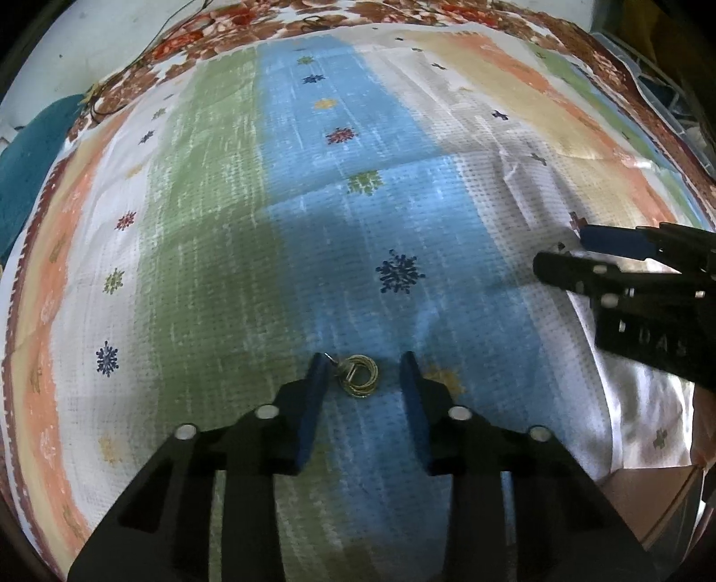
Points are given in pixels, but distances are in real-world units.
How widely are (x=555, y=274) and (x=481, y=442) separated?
0.304ft

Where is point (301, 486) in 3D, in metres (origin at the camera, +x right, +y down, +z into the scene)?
(-0.026, 0.081, 0.095)

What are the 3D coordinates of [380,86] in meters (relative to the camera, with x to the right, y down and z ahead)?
(0.016, -0.193, 0.200)

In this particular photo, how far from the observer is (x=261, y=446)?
2.43 inches

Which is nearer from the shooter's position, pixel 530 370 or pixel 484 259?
pixel 530 370

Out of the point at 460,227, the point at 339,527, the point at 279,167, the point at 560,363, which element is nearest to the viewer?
the point at 339,527

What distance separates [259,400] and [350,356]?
0.046m

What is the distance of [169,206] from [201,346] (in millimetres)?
113

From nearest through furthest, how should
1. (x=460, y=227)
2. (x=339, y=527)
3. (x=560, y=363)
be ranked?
1. (x=339, y=527)
2. (x=560, y=363)
3. (x=460, y=227)

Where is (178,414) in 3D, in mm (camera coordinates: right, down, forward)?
(-91, 59, 104)

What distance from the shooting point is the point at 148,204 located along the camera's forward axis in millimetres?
157

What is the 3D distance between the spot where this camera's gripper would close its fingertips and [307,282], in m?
0.049

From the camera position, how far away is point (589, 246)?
0.431 ft

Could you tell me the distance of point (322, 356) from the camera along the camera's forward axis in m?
0.112

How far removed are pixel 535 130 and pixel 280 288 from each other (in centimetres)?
24.7

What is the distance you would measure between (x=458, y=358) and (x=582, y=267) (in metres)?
0.072

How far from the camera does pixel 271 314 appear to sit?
127 mm

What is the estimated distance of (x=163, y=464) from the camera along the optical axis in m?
0.048

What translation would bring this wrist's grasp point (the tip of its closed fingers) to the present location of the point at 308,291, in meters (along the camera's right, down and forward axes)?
(-0.026, -0.037, 0.000)

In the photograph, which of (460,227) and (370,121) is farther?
(370,121)

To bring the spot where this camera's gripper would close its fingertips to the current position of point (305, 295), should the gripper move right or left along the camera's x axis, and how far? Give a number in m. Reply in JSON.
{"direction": "left", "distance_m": 0.027}

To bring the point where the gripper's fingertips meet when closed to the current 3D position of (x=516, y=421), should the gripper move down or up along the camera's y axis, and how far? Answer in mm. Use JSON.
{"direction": "down", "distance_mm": 23}

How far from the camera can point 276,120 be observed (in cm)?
18.4

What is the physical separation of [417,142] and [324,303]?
0.128 m

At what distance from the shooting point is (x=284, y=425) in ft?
0.237

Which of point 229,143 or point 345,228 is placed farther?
point 229,143

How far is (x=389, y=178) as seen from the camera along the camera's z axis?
5.99 inches
